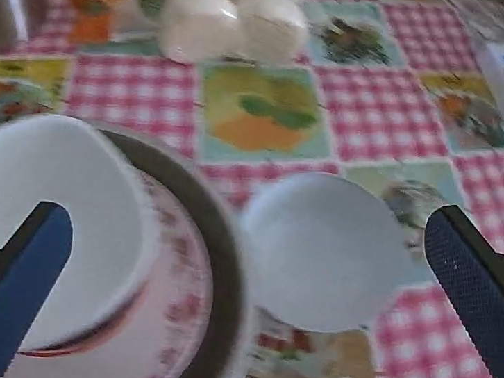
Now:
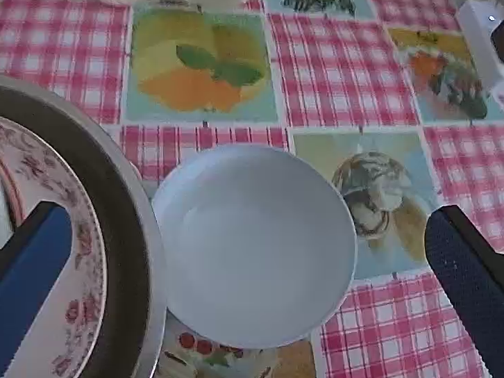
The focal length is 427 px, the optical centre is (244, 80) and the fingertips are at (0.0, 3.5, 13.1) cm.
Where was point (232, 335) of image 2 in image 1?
[308, 325]
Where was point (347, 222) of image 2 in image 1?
[395, 235]
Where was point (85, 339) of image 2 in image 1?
[194, 332]
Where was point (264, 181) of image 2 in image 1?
[326, 204]
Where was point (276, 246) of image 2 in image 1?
[337, 257]
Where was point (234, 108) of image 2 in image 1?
[292, 148]
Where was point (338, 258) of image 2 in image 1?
[387, 266]
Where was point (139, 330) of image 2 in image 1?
[233, 328]
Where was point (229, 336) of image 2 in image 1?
[306, 326]
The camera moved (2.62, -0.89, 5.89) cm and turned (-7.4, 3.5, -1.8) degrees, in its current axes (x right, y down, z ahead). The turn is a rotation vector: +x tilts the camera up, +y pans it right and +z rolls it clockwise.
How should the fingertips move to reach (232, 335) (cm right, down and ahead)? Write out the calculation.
Same point in image 1: (308, 325)
Lens distortion: large, but it mostly cancels out here
With the camera's turn undone = (308, 325) rotated by (7.4, -3.5, 1.8) degrees = (272, 256)
Shift in y = 256 − 335 = -79 px
Pixels from centre = 256 − 80 = 176 px
Depth = (focal length × move down − pixels from centre × move ahead) ÷ shift = (427 × (-0.89) − 176 × 5.89) ÷ (-79) = (-380.03 − 1036.64) ÷ (-79) = -1416.67 ÷ (-79) = 17.9 cm
Right of the camera ≈ -0.6 cm
Down from the camera ≈ 12.2 cm
Offset = (right, down, depth) − fingertips = (-0.6, 12.2, 17.9) − (0.0, 3.5, 13.1) = (-0.6, 8.7, 4.8) cm
Between the fingers? no
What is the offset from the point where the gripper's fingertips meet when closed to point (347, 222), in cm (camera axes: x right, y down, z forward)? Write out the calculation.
Same point in image 1: (395, 235)
Lens distortion: too large to triangulate
Depth by eye ≈ 22.9 cm
Right of the camera ≈ 5.8 cm
Down from the camera ≈ 8.0 cm
Offset = (right, down, depth) − fingertips = (5.8, 8.0, 22.9) − (0.0, 3.5, 13.1) = (5.8, 4.5, 9.8) cm
Between the fingers? no
